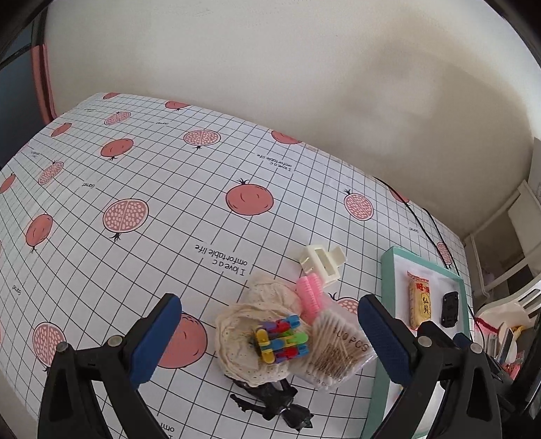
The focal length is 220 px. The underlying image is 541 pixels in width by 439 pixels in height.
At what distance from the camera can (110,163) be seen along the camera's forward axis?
0.30 m

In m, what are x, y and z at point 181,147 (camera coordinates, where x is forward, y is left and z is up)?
(0.355, 0.161, 0.134)

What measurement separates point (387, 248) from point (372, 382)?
21.9 cm

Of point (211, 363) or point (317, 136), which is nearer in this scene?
point (211, 363)

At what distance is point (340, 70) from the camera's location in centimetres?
36.9

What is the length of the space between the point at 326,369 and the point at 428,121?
1.723 ft

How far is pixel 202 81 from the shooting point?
18.73 inches

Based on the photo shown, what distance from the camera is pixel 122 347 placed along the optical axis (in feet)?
0.18

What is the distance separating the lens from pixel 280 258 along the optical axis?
26.9cm

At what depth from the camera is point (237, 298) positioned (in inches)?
8.88

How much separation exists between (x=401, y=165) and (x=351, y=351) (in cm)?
48.2

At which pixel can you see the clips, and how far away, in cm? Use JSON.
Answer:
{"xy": [281, 339], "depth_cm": 15.1}

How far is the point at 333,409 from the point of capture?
0.16 meters

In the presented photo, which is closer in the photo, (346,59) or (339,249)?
(339,249)

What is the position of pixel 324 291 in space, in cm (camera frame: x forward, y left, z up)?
(25.5, -6.9, -9.0)

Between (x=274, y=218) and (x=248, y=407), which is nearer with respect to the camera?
(x=248, y=407)

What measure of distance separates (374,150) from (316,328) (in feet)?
1.50

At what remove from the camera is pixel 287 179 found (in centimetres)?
36.4
